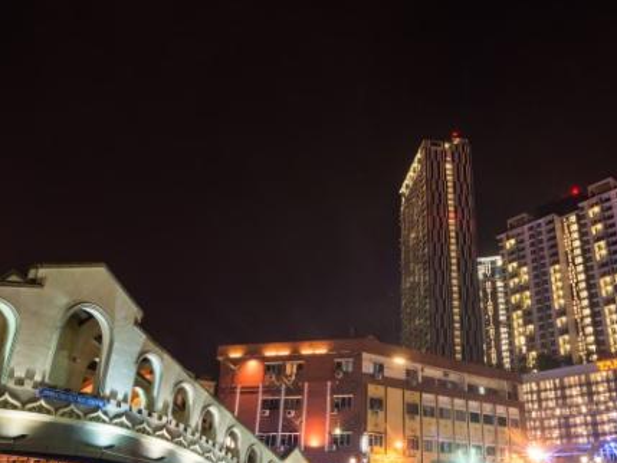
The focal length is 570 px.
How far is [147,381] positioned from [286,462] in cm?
2025

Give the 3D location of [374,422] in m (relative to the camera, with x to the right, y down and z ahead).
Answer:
(9.70, 26.84, 76.96)

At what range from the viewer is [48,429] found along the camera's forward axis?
23513 millimetres

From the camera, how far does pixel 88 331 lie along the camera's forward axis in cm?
2889

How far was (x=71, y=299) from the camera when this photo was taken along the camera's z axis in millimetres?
24769

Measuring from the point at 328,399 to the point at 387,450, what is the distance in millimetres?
10851

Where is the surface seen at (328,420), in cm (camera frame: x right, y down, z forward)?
(331, 2644, 7715)

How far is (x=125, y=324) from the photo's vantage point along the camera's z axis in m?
26.5

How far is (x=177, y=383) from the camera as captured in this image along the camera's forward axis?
29.9 meters

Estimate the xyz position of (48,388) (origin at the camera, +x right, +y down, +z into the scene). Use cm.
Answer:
(-975, 619, 2297)

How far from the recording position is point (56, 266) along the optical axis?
80.0 ft

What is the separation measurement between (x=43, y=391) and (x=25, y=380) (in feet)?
2.56

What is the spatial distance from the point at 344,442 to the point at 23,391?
60.0 metres

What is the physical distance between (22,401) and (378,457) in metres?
61.3

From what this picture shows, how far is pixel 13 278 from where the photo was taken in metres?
24.1

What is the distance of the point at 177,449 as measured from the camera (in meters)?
27.9

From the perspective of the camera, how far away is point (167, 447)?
27328 mm
